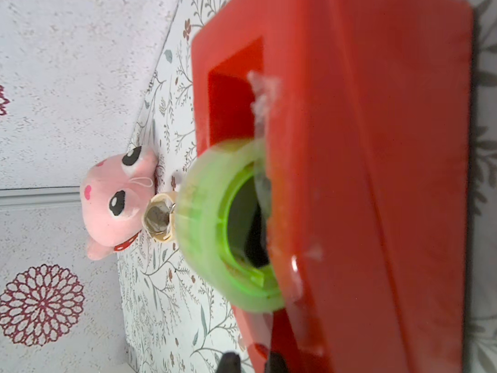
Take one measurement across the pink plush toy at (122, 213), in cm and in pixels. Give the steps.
Physical span ≈ 11.4 cm
Edges: (116, 155), (127, 247)
Span in the image = √((127 - 116)² + (247 - 155)²) = 93 px
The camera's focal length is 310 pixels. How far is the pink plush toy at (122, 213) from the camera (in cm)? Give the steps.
Distance from the camera = focal length × physical span / span in the image = 310 × 11.4 / 93 = 38.0 cm
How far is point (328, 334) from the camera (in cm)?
6.7
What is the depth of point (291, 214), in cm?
6.2
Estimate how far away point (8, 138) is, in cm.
53.7
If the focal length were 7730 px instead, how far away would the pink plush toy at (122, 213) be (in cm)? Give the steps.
Distance from the camera = focal length × physical span / span in the image = 7730 × 11.4 / 93 = 947.5 cm
